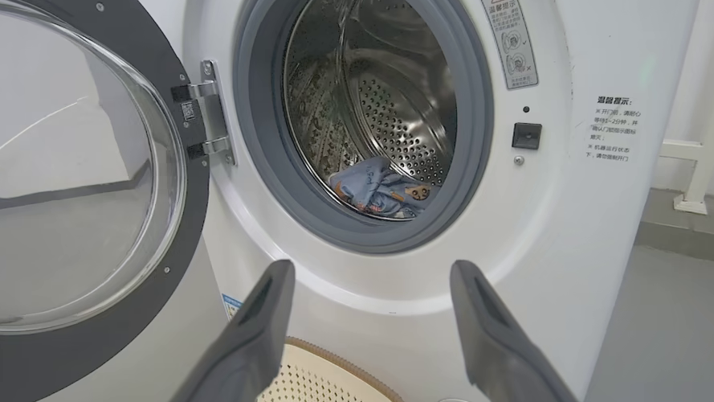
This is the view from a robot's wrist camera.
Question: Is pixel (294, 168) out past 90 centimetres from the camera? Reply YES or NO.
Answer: NO

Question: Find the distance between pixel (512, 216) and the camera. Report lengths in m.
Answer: Roughly 0.35 metres from the viewpoint.

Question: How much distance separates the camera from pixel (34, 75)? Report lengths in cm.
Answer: The depth is 37 centimetres.

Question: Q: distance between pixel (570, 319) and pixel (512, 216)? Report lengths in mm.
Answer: approx 102 millimetres

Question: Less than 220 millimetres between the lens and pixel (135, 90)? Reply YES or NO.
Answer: NO

